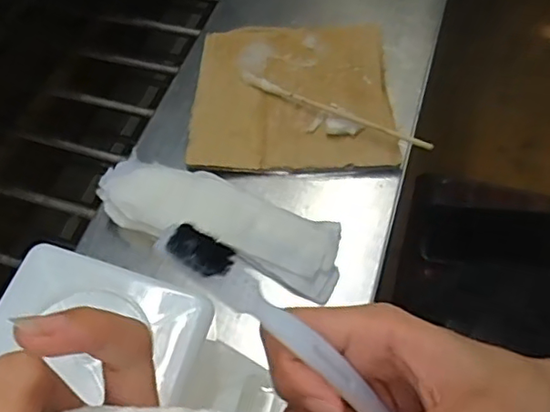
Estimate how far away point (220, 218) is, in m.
0.439
